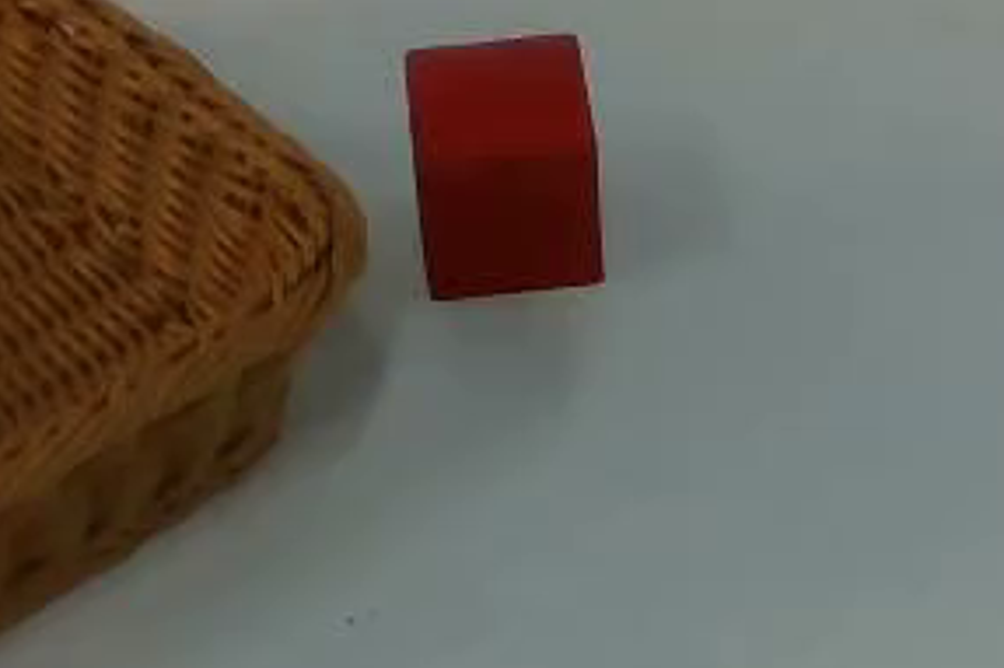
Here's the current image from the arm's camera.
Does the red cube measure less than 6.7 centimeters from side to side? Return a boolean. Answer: True
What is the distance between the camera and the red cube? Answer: Roughly 55.0 centimeters
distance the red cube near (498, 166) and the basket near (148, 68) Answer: Roughly 9.4 centimeters
